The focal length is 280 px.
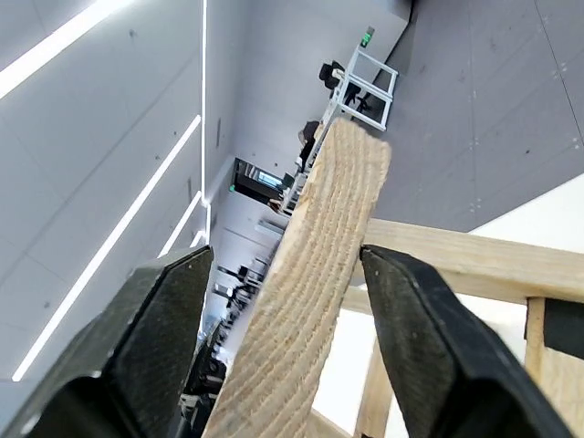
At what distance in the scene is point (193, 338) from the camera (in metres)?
0.089

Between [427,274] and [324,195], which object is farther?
[324,195]

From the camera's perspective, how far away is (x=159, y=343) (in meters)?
0.065

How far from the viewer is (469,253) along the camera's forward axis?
0.118 meters

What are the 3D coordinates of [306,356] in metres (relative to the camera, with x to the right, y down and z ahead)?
(0.006, 0.038, 0.087)

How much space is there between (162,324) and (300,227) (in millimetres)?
57

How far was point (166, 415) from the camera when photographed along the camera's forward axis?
0.069 m

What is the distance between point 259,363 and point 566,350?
0.135 metres

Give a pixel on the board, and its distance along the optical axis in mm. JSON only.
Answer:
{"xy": [320, 275], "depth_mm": 98}

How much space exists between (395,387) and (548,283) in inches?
3.67

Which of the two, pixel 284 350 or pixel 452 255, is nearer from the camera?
pixel 284 350

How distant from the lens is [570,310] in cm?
12.2

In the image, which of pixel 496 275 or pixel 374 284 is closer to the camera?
pixel 374 284

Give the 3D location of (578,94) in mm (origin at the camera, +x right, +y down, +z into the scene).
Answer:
(1199, -591, 1119)

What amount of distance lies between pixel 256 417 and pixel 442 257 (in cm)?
9.2

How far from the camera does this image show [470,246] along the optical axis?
0.391ft

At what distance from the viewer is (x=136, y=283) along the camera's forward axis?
6.7cm

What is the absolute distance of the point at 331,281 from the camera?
9.7cm
